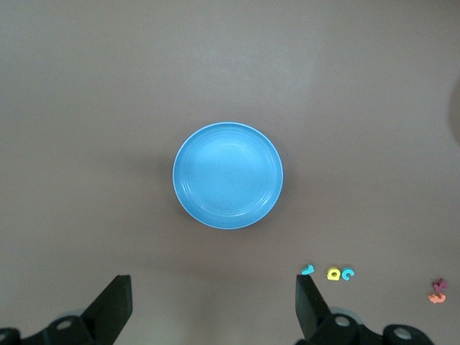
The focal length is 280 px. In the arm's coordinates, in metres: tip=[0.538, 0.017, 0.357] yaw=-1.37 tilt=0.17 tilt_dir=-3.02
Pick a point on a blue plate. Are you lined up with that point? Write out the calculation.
Blue plate: pixel (227, 170)
Going straight down, the gripper lands at: (228, 160)
Gap right in the picture ≈ -0.003 m
Gap up in the picture ≈ -0.019 m
Picture right, in the arm's axes = (cos(yaw), sin(yaw)) = (cos(-1.37), sin(-1.37)) = (0.199, -0.980)
Picture up, in the arm's axes = (-sin(yaw), cos(yaw)) = (0.980, 0.199)
Move = gap right · picture right + gap up · picture up = -0.003 · (0.199, -0.980) + (-0.019) · (0.980, 0.199) = (-0.019, -0.001) m
New position = tip + move = (0.538, 0.017) + (-0.019, -0.001) = (0.519, 0.016) m
Length of the move = √((-0.019)² + (-0.001)²) = 0.019 m
Lined up (within 0.02 m)? 0.019 < 0.02, so yes
